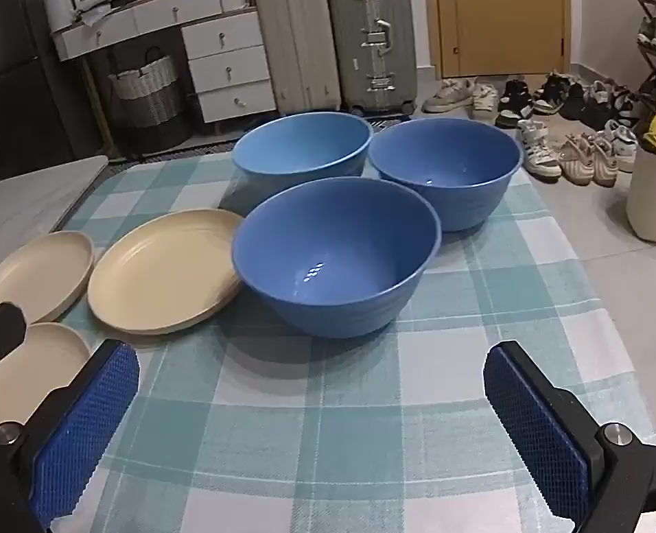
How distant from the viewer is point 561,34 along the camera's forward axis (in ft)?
6.41

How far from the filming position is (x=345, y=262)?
1.327 feet

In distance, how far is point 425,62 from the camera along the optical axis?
209.2cm

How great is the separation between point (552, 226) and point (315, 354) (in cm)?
30.3

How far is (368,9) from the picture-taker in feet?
4.84

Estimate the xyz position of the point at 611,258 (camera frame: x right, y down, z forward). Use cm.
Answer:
(77.1, -0.4, 96.4)

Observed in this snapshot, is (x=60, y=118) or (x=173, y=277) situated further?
(x=60, y=118)

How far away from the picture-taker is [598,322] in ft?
1.07

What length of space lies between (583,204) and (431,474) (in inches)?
47.62

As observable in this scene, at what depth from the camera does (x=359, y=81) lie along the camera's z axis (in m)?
1.69

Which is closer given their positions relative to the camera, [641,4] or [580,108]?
[641,4]

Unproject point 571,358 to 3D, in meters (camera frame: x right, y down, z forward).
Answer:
(0.203, 0.081, 0.305)

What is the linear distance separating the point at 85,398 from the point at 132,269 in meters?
0.42

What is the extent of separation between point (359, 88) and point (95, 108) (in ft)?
4.46

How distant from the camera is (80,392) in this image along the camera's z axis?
81 millimetres

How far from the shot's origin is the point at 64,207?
81.5cm

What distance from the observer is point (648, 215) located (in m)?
0.94

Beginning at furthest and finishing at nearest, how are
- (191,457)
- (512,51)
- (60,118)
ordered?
(512,51) → (60,118) → (191,457)

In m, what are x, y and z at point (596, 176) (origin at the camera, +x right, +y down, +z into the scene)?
(0.917, -0.282, 1.201)

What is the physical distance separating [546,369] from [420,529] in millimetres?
161

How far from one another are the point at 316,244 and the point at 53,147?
2.03 m

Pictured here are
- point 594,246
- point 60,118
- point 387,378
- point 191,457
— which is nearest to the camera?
point 191,457

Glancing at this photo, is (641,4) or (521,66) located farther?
(521,66)
